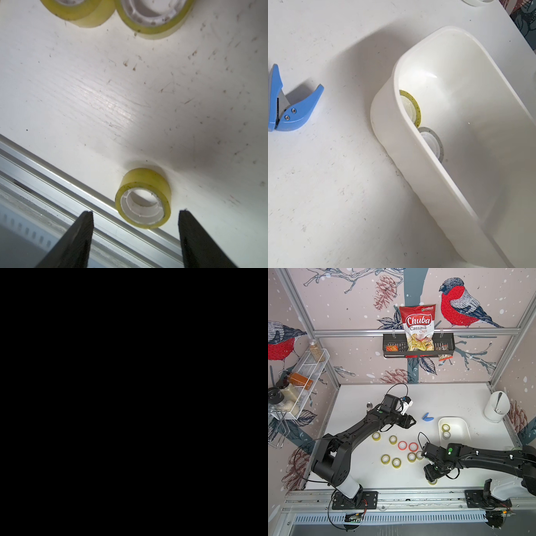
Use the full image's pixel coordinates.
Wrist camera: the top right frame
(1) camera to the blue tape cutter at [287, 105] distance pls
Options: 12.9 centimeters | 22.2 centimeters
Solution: 22.2 centimeters
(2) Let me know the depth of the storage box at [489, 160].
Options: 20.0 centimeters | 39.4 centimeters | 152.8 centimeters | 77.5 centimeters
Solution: 39.4 centimeters
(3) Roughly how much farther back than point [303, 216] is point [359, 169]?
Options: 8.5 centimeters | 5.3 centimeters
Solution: 5.3 centimeters
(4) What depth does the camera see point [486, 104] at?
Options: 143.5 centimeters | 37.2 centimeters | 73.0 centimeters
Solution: 37.2 centimeters
